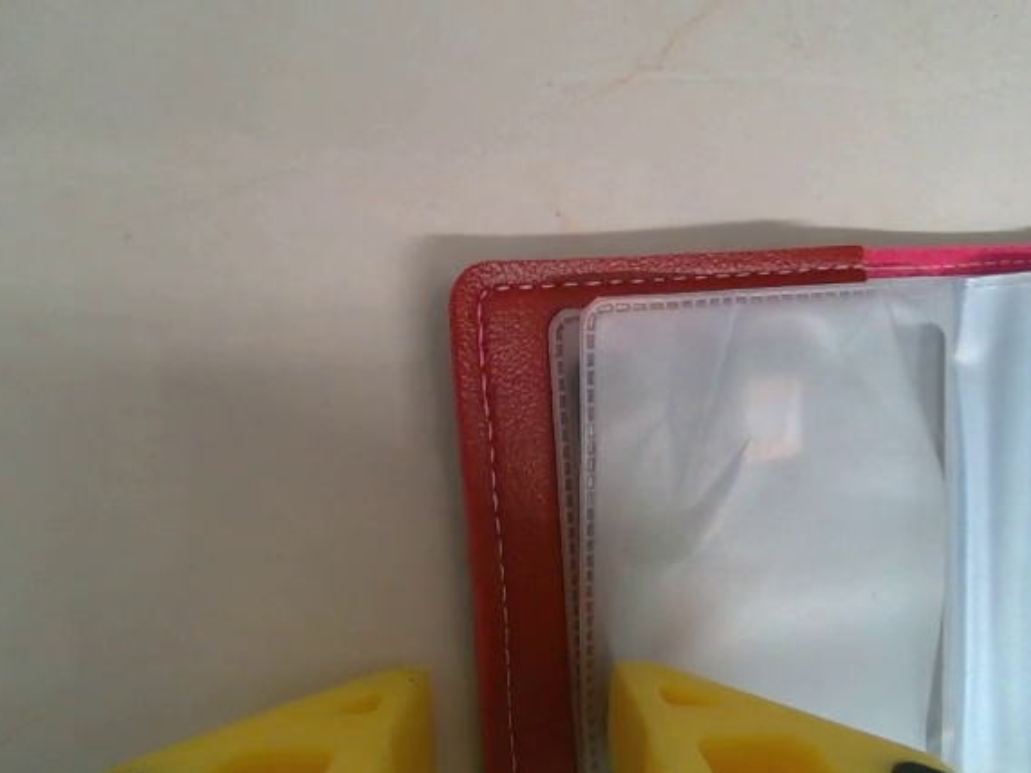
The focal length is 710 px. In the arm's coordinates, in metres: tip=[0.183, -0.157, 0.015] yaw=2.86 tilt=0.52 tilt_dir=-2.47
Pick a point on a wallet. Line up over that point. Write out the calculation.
Wallet: pixel (517, 542)
Where the gripper would land: (520, 696)
Error right in the image ≈ 0.000 m
Error up in the image ≈ 0.021 m
Image right, in the arm's axes = (cos(yaw), sin(yaw)) = (cos(2.86), sin(2.86)) = (-0.961, 0.278)
Image up, in the arm's axes = (-sin(yaw), cos(yaw)) = (-0.278, -0.961)
Move = error right * image right + error up * image up = 0.000 * (-0.961, 0.278) + 0.021 * (-0.278, -0.961) = (-0.006, -0.020) m
Goal = tip + move = (0.183, -0.157) + (-0.006, -0.020) = (0.177, -0.177) m
Length of the move = sqrt((-0.006)^2 + (-0.020)^2) = 0.021 m
Lined up before the move (within 0.02 m)? 0.021 >= 0.02, so no
